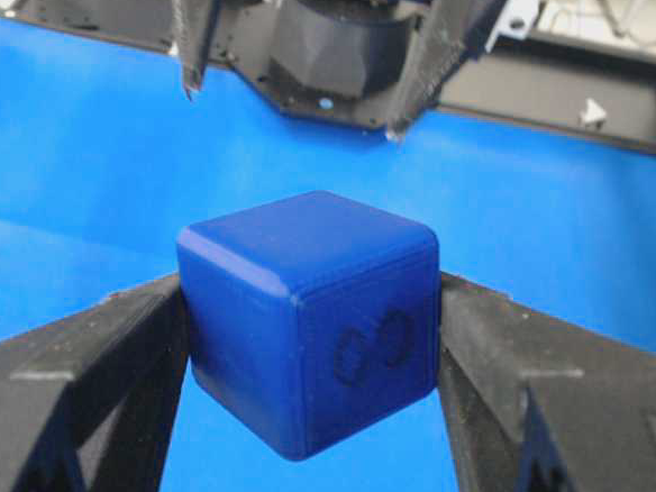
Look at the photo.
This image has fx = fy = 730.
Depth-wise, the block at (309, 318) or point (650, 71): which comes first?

block at (309, 318)

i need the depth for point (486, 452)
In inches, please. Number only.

4.7

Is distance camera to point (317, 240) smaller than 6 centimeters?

no

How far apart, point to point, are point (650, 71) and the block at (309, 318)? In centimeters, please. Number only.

75.0

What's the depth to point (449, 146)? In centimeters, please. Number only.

64.4

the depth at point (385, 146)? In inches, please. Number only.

25.0

